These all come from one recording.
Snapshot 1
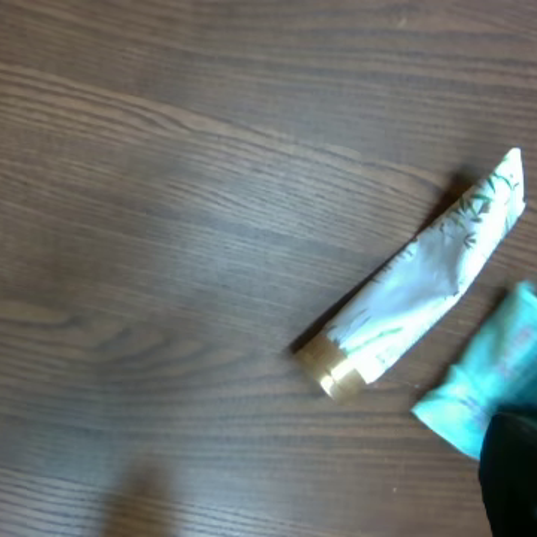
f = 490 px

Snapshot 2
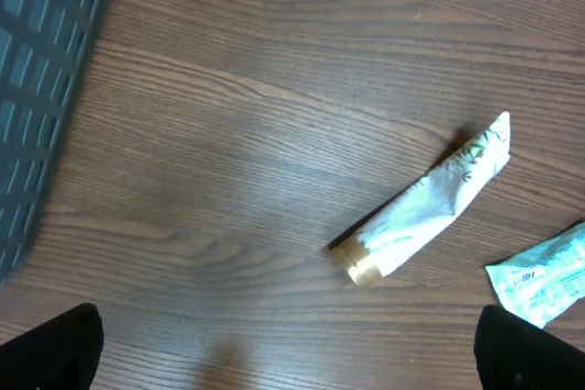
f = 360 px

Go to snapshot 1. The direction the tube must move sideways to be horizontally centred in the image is left.
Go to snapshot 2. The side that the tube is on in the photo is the right.
